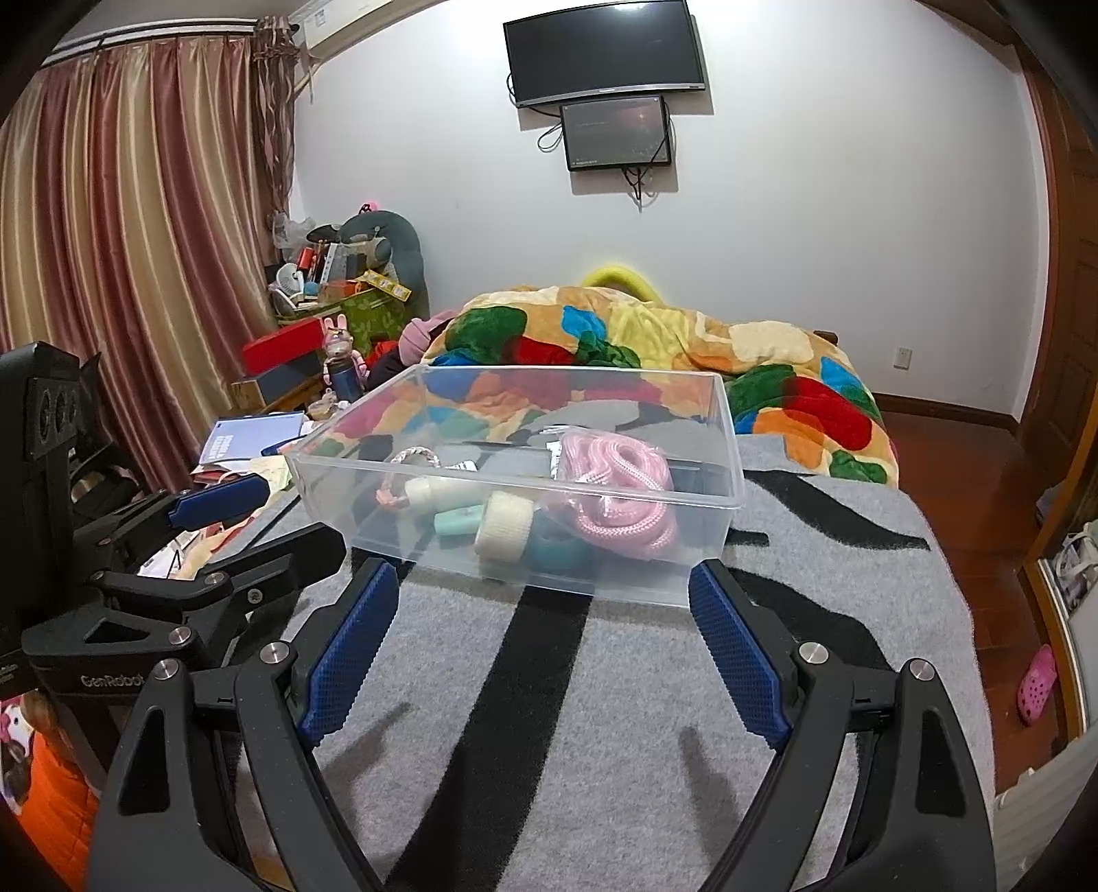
With axes x right, y down, z forward, give the vector in inches that goes from the camera to the cream tape roll.
-0.6, 1.3, 8.0

